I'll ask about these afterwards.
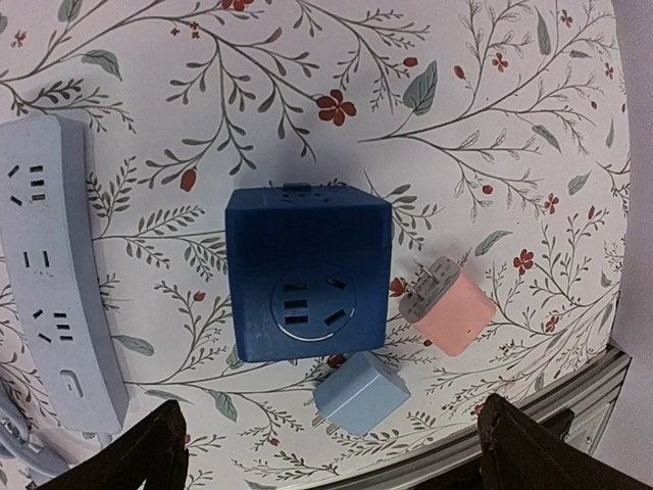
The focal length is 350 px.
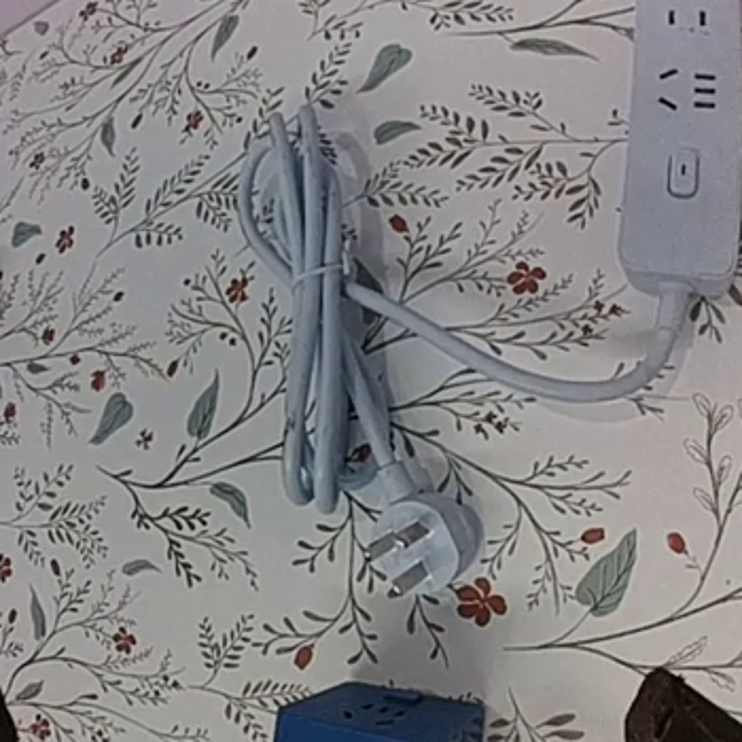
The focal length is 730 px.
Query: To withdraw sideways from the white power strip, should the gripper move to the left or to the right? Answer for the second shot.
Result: left
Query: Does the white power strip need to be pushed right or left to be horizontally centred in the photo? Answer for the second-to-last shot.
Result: right
